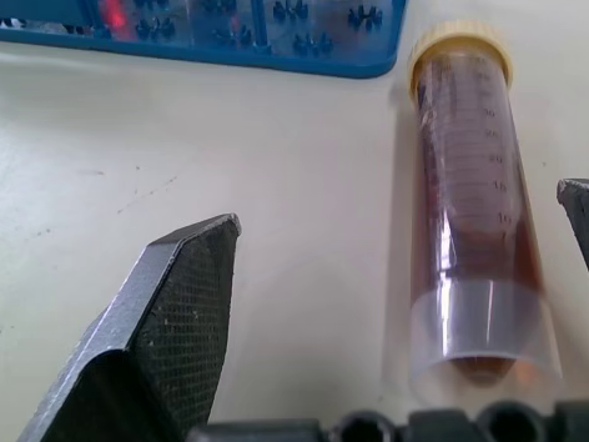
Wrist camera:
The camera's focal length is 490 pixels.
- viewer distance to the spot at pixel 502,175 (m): 0.116
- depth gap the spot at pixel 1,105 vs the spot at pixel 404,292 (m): 0.061
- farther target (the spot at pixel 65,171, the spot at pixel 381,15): spot at pixel 381,15
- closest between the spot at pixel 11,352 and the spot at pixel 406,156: spot at pixel 11,352
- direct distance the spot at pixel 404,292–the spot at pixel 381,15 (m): 0.144
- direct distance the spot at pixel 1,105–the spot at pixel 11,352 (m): 0.106
